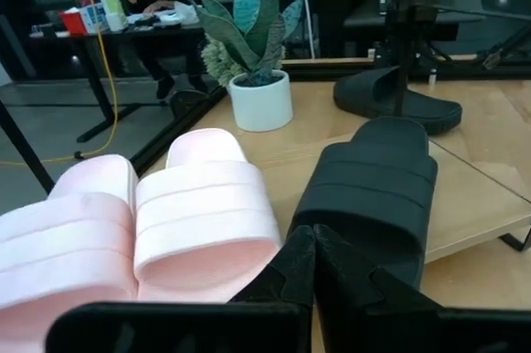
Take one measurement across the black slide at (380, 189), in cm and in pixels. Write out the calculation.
Actual span ≈ 8.4 cm
Edges: (319, 161), (429, 212)
Span in pixels = √((429 - 319)² + (212 - 161)²) = 121 px
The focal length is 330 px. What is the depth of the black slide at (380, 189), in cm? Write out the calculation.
Distance = focal length · actual span / span in pixels = 330 · 8.4 / 121 = 22.9 cm
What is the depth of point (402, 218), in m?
0.199
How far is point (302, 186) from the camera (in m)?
0.324
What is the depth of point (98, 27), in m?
2.168
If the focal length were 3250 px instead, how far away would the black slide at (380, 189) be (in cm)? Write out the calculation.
Distance = focal length · actual span / span in pixels = 3250 · 8.4 / 121 = 225.6 cm
